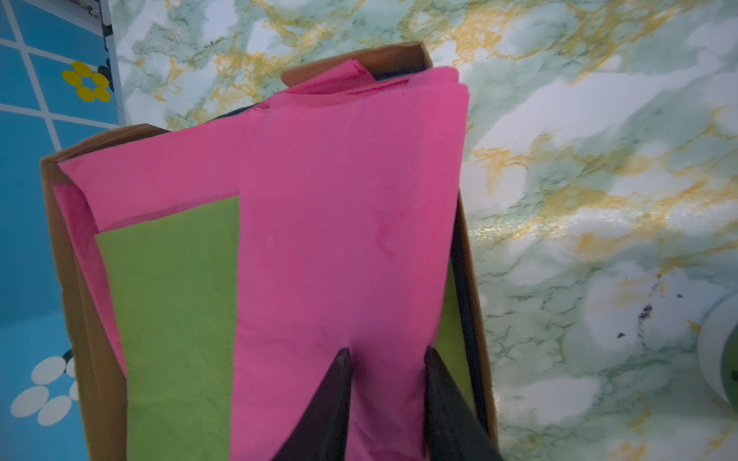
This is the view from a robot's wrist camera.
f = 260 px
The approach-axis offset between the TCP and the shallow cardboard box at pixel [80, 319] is 4.1 cm.
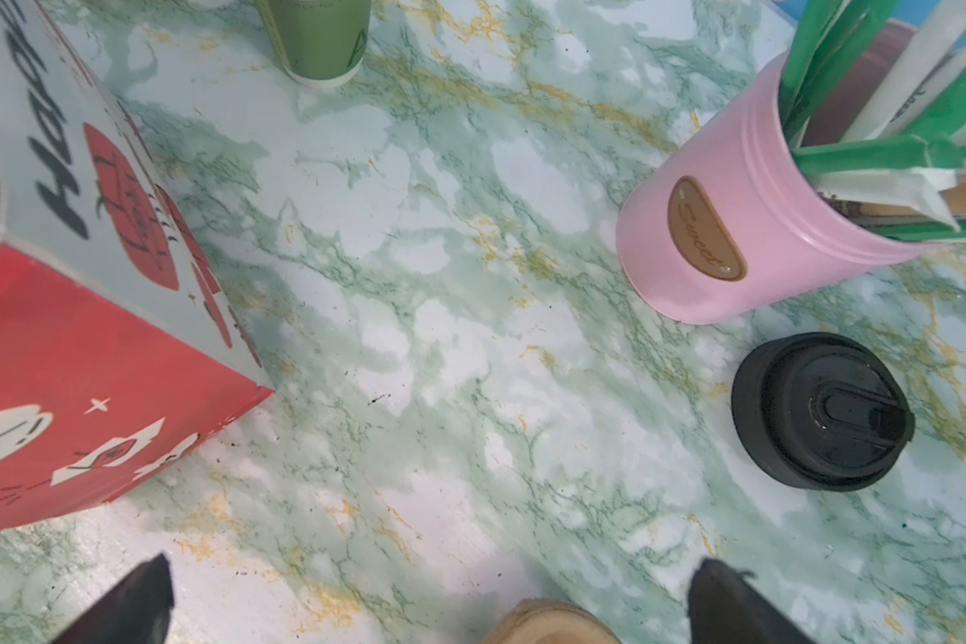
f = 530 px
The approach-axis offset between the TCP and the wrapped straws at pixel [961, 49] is 12.7 cm.
